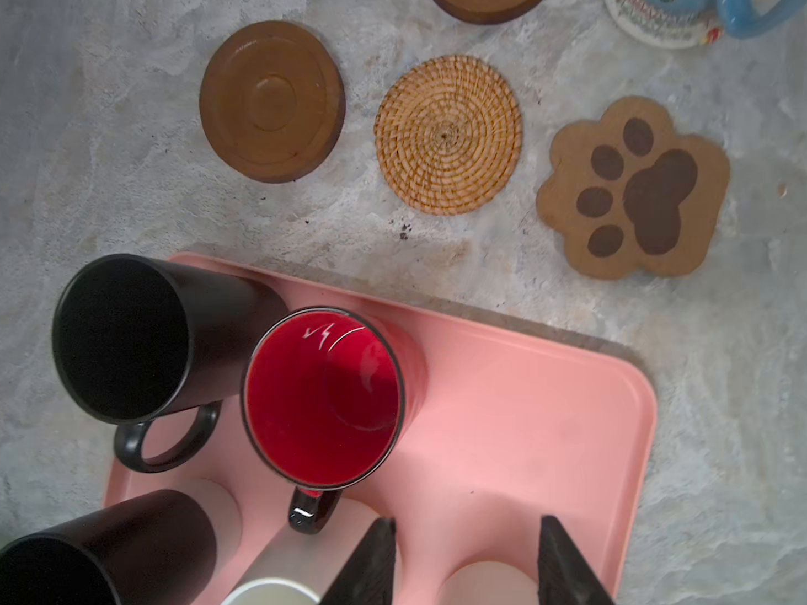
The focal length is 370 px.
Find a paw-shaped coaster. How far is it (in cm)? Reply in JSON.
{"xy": [633, 190], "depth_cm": 25.6}
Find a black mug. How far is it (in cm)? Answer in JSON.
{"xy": [159, 331], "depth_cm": 24.1}
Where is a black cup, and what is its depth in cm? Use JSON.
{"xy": [111, 572], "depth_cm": 19.2}
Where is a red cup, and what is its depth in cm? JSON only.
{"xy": [335, 372], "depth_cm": 27.3}
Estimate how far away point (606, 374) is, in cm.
26.0
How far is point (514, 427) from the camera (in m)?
0.27
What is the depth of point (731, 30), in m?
0.23
